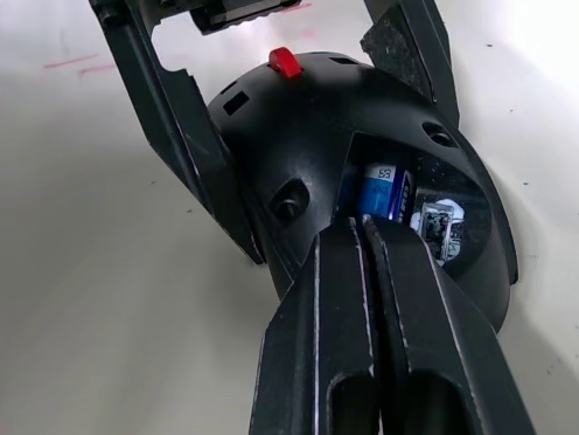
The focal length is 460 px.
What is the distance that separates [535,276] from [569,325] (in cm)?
1.4

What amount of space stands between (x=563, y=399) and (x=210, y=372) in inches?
2.94

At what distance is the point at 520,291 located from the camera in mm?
106

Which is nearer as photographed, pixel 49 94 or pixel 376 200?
pixel 376 200

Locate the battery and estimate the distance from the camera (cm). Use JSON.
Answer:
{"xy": [382, 188], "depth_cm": 10.3}

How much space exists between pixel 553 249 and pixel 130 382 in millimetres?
106

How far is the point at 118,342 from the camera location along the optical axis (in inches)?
4.34

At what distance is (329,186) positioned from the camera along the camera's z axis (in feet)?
0.326

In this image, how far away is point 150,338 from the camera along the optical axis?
0.110m

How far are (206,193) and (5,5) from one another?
7.37 inches

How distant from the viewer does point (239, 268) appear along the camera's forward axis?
0.118 metres

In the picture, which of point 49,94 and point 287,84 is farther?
point 49,94

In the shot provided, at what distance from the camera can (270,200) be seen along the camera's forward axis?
105 mm

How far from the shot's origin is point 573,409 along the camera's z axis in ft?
0.289

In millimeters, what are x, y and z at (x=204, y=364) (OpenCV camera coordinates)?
(-19, 33, 104)

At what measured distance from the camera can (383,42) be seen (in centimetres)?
13.1

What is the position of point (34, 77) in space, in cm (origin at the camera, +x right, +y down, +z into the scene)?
(-10.0, -5.5, 18.0)

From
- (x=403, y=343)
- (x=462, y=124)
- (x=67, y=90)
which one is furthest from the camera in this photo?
(x=67, y=90)
